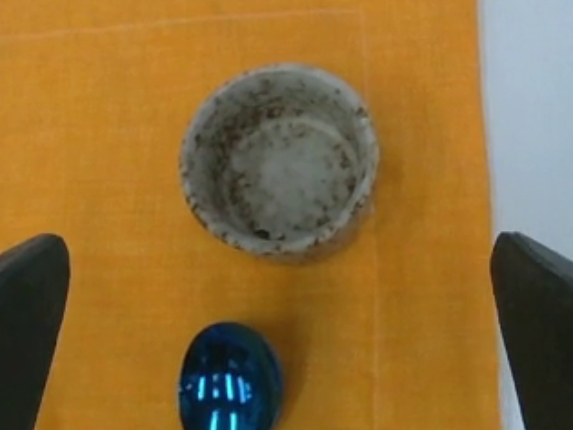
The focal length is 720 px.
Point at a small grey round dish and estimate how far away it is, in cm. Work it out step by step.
Location: (279, 157)
Edges: (260, 256), (298, 65)
Span in pixels = √((298 - 260)² + (256 - 65)²) = 195 px
True span ≈ 7.2 cm
Depth = focal length × true span / span in pixels = 720 × 7.2 / 195 = 26.6 cm
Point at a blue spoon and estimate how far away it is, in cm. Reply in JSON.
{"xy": [230, 376], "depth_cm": 24.2}
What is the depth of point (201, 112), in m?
0.265
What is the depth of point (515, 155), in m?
0.280
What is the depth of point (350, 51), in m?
0.305
